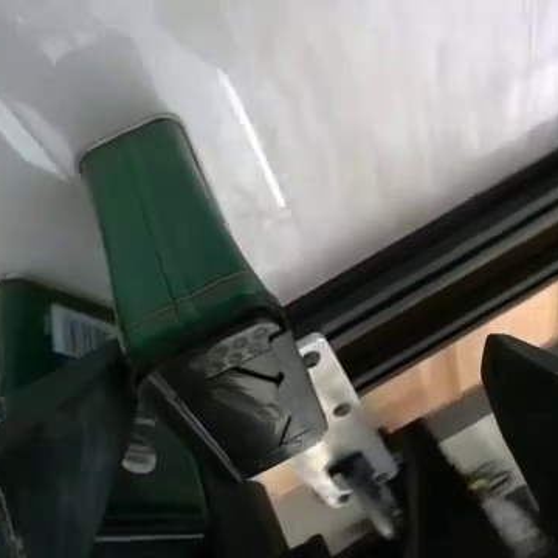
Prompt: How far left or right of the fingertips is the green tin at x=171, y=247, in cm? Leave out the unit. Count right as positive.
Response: -3.2

